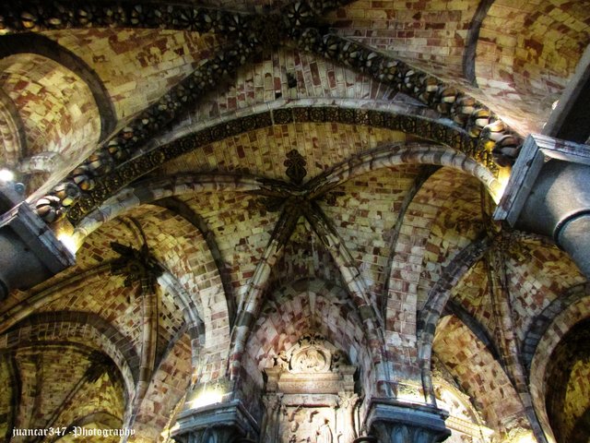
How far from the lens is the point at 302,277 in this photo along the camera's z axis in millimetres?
8641

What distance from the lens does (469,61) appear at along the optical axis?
21.1ft

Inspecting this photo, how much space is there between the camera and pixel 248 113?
23.3 feet

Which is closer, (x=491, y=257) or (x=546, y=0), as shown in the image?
(x=546, y=0)

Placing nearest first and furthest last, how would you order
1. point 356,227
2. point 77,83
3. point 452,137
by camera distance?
point 452,137 → point 77,83 → point 356,227

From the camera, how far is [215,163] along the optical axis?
7.56 meters

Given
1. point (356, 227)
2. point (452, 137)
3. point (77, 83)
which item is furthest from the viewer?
point (356, 227)

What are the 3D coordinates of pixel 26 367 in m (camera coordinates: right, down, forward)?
(-5.38, 2.92, 10.39)

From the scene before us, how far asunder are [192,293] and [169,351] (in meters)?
1.51

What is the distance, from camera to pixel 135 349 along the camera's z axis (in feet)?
30.8

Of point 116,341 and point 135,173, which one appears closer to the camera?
point 135,173

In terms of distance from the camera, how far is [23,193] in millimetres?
4961

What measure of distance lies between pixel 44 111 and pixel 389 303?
18.4 ft

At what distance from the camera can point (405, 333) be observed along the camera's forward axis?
7.33 m

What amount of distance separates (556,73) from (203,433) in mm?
6311

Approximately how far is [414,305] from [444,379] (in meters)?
2.04

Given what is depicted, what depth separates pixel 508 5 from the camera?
6.21 meters

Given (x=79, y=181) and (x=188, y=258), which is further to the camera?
(x=188, y=258)

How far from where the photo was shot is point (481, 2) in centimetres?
625

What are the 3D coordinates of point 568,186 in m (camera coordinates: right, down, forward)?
(2.05, -0.26, 3.90)

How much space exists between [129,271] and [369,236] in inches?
163

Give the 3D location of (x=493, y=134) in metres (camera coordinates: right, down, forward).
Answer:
(1.85, -0.81, 4.84)

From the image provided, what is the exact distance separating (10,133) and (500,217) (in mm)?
6577
